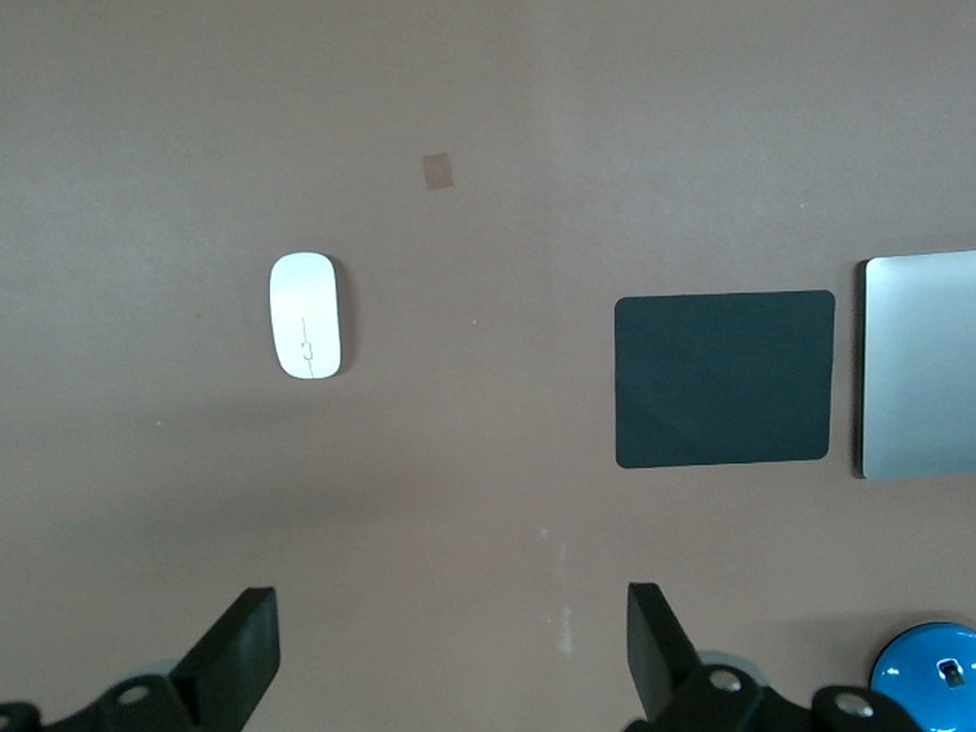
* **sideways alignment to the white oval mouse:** left 6.2 inches
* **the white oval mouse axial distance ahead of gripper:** 14.5 inches
